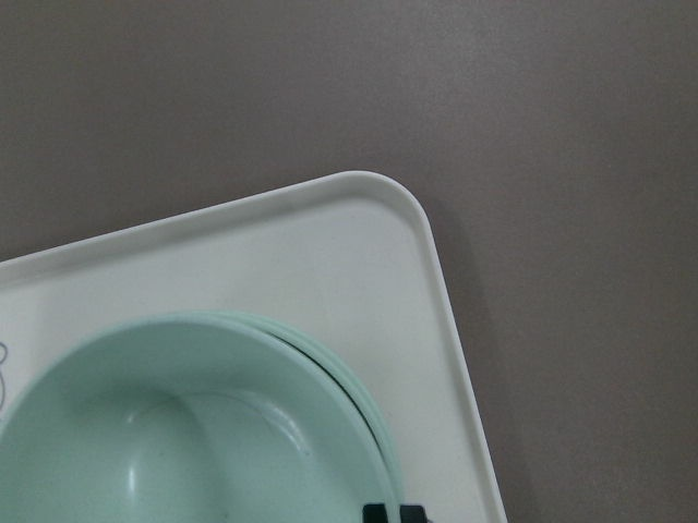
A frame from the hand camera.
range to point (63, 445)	19.6 centimeters
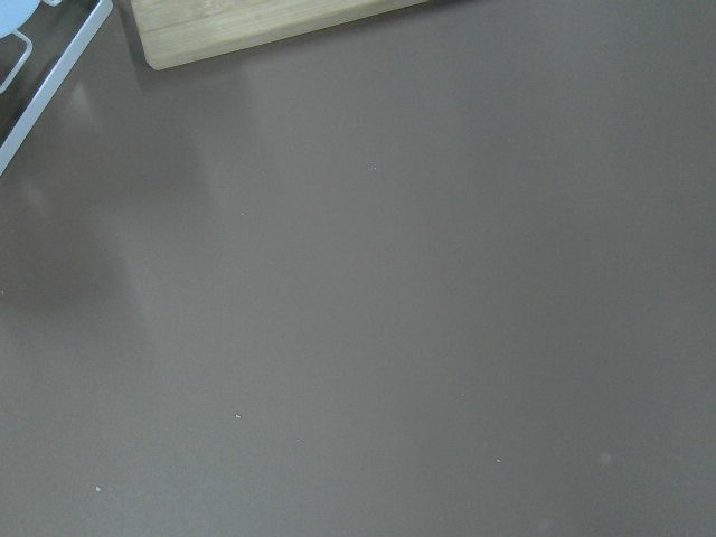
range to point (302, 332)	37.0 centimeters
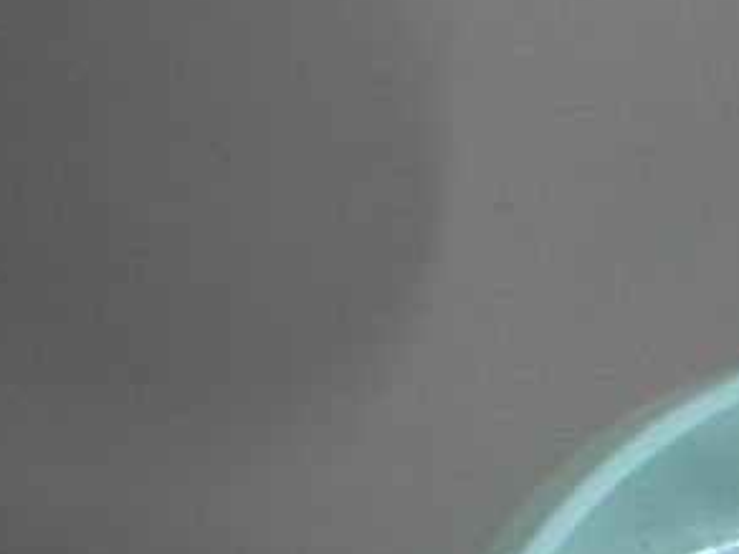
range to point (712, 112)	34.4 centimeters
